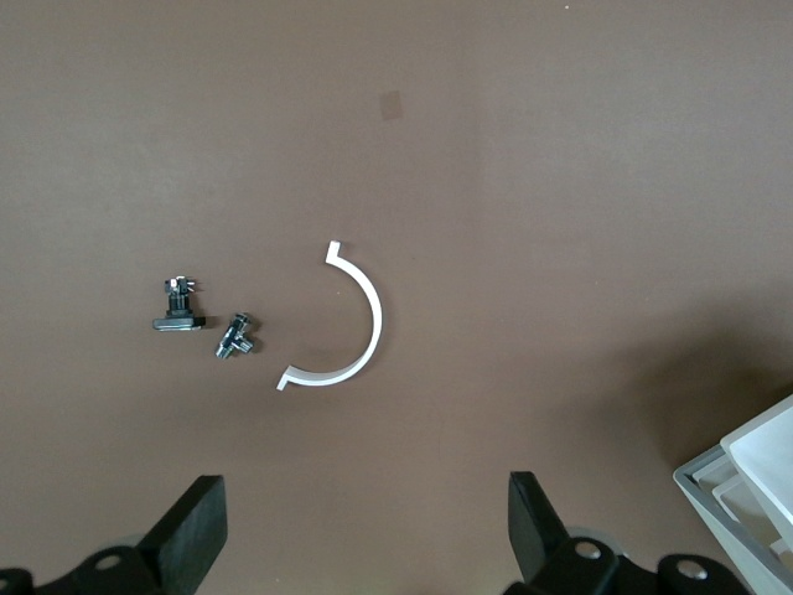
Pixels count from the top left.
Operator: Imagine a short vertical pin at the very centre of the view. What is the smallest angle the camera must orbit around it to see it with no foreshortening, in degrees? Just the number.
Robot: 80
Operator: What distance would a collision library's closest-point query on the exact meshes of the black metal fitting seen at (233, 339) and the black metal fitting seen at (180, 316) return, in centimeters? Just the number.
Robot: 2.9
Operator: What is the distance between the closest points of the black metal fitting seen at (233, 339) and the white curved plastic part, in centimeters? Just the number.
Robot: 4.8
